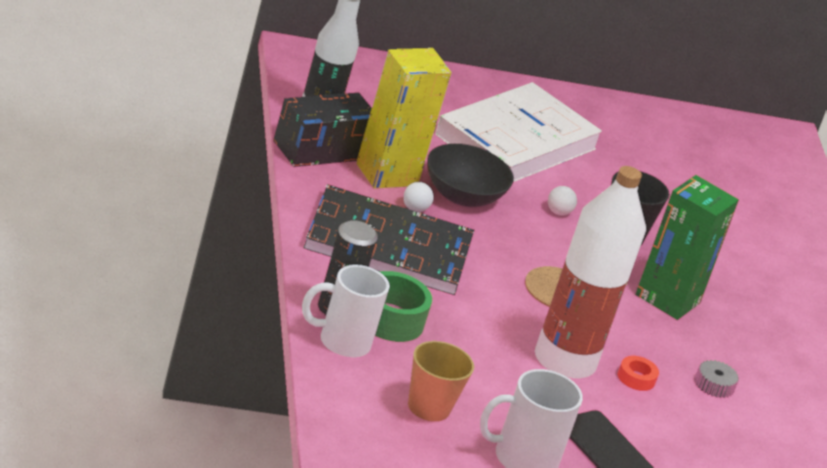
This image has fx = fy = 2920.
Q1. How much distance separates the camera from the ball located at 562,200 in feet?
A1. 13.9 ft

Q2. What's the z-distance of the surface at 667,283 from the camera in feet?
A2. 13.5 ft

Q3. How far back from the lens is the cup located at 438,379 in feet?
A3. 12.3 ft

Q4. Given the surface at 404,384 and the surface at 505,6, return the one farther from the camera.
A4. The surface at 505,6

